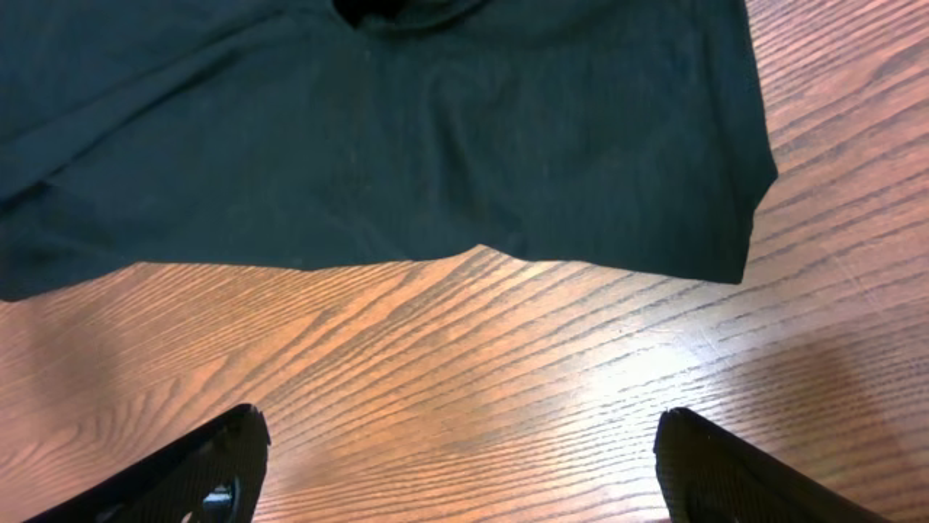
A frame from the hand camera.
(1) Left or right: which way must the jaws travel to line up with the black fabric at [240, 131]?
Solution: Left.
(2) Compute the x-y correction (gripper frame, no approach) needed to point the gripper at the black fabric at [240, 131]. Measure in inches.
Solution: 5.6 inches left / 0.9 inches up.
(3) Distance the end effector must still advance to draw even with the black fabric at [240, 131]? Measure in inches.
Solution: Roughly 9.1 inches.
